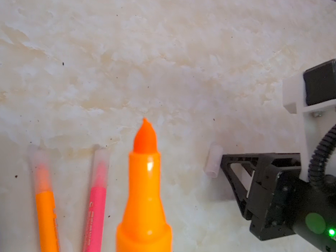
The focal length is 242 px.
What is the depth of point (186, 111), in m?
0.31
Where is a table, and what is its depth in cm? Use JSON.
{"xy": [104, 27], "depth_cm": 30.5}
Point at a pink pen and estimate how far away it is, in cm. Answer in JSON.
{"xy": [91, 244], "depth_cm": 21.4}
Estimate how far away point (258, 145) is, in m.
0.34
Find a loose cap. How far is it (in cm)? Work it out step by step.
Location: (213, 162)
Endpoints: (210, 176), (218, 144)
Span in the image = √((218 − 210)² + (176 − 144)²) = 33 px
Physical span ≈ 4.3 cm
Distance = focal length × physical span ÷ span in the image = 242 × 4.3 ÷ 33 = 31.5 cm
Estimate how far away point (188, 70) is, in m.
0.34
